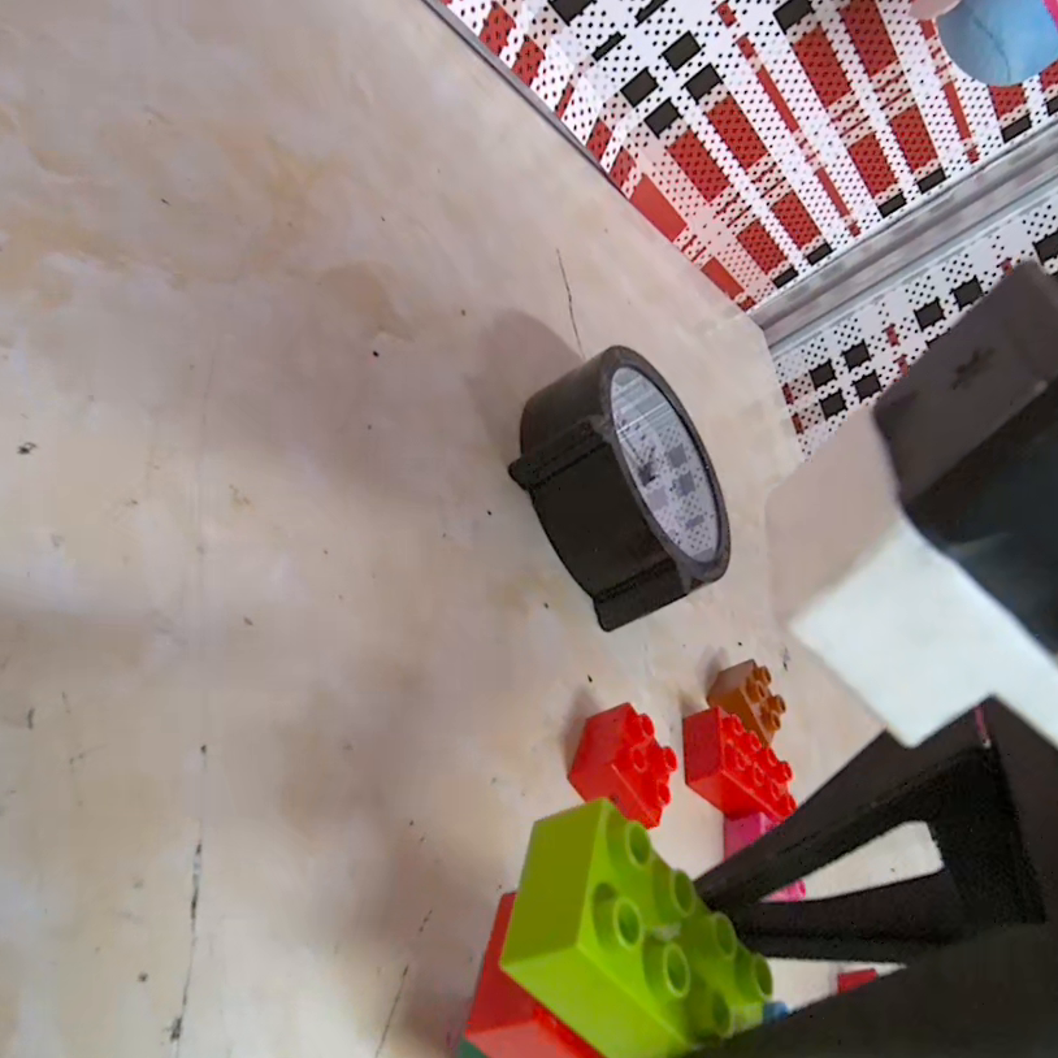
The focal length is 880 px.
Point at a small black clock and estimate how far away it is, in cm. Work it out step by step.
Pixel: (625, 488)
Edges: (561, 378), (688, 594)
Size in pixels = √((688 - 561)² + (594 - 378)²) = 251 px
Real size ≈ 9.7 cm
Distance from the camera = focal length × real size / size in pixels = 880 × 9.7 / 251 = 34.0 cm
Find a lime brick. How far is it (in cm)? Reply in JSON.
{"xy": [625, 927], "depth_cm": 17.1}
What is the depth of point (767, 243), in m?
0.758
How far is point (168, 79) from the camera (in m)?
0.262
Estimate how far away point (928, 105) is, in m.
0.669
